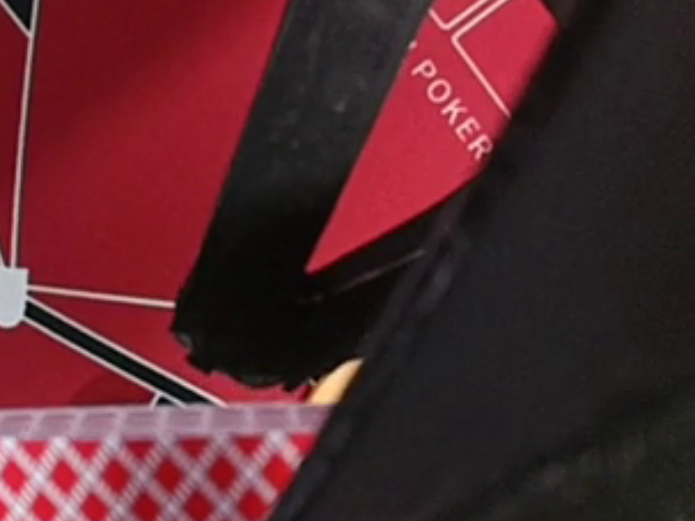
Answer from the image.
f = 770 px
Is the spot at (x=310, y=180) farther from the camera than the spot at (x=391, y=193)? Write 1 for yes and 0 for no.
0

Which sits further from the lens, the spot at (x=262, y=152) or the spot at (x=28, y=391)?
The spot at (x=28, y=391), it's more distant.

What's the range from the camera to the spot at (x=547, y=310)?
Roughly 0.028 m.

